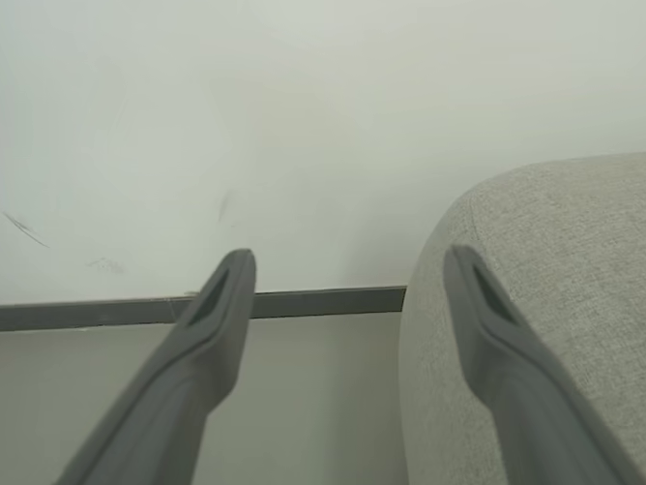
### Estimate how far from the lens the dark baseboard seen at (92, 310) is.
about 67.3 centimetres

### How far from the spot at pixel (531, 241) is the dark baseboard seen at (92, 310)?
about 61.5 centimetres

### Please report the distance between the lens and the spot at pixel (531, 241).
about 24.6 centimetres

### For this image, determine the depth of the spot at pixel (424, 187).
about 56.5 centimetres

### How much more depth does the spot at pixel (374, 1) have than the spot at pixel (148, 429)?
about 38.1 centimetres

### The spot at pixel (631, 65) is less than 29 centimetres from camera, true?
no

